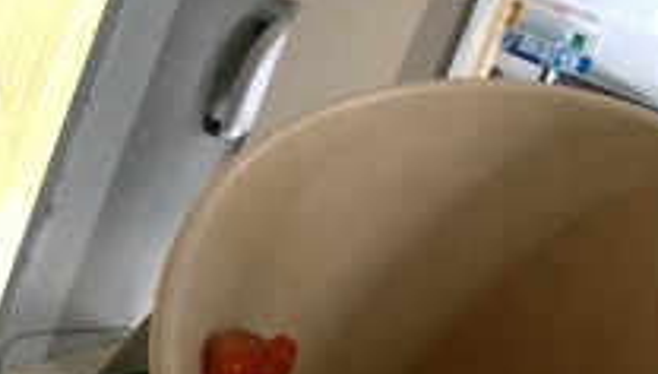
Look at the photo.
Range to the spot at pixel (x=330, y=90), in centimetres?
Approximately 149.3 cm.

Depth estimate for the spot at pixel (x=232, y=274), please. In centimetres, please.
8.6 cm.

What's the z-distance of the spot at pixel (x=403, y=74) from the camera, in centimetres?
Somewhere near 145.8 cm.

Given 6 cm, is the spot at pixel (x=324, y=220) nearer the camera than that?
Nope

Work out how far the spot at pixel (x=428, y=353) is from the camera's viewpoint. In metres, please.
That's 0.135 m.

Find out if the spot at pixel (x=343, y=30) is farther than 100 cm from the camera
Yep

